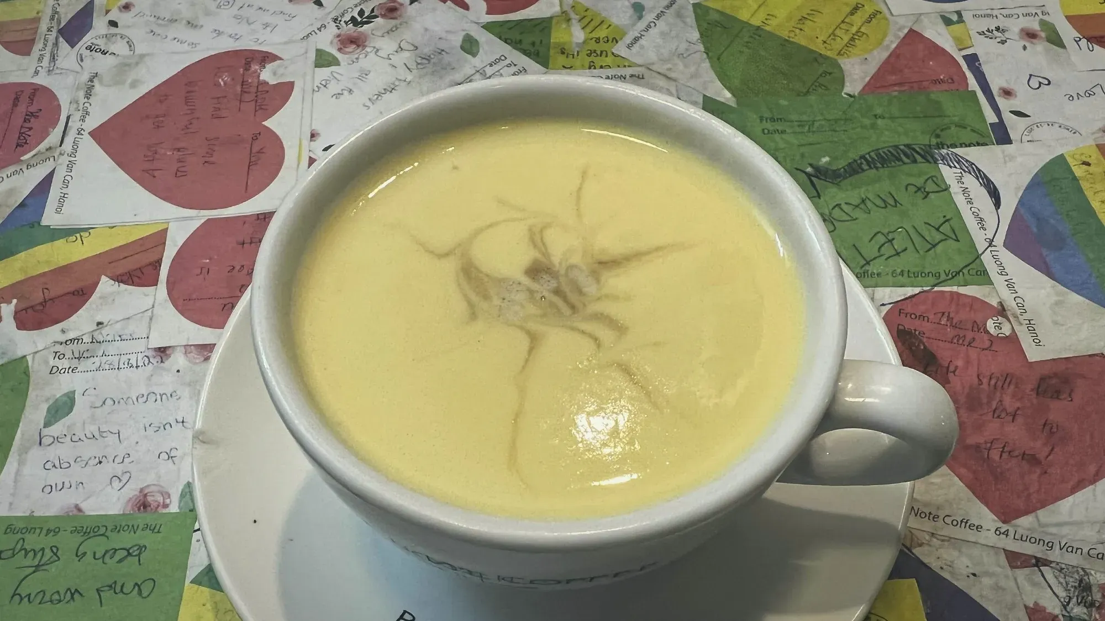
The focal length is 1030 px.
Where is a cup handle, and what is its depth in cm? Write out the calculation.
Position in the image: (887, 415)
Endpoints: (779, 477), (947, 395)
Size in the image = sqrt((947 - 779)**2 + (477 - 395)**2) = 187 px
Actual size ~ 3.1 cm
Distance from the camera = focal length * actual size / size in the image = 1030 * 3.1 / 187 = 17.1 cm
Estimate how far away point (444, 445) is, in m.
0.175
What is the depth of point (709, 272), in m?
0.200
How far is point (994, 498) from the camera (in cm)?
23.3
